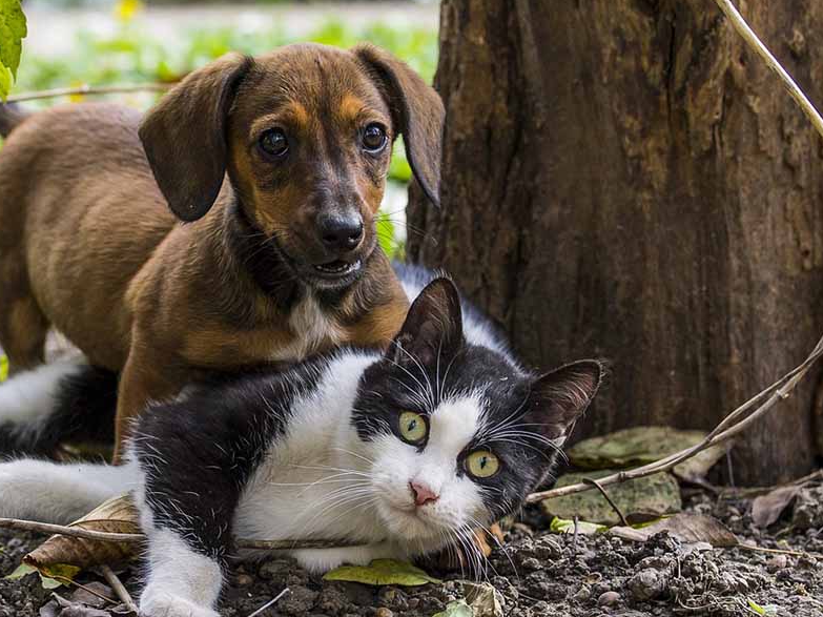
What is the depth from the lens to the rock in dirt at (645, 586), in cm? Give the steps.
Edge pixels: (626, 584), (667, 584)
Actual span across the view: about 9.2 cm
Span in the image = 667 - 626 = 41 px
Focal length: about 1170 px
Depth = focal length * actual span / span in the image = 1170 * 9.2 / 41 = 262.5 cm
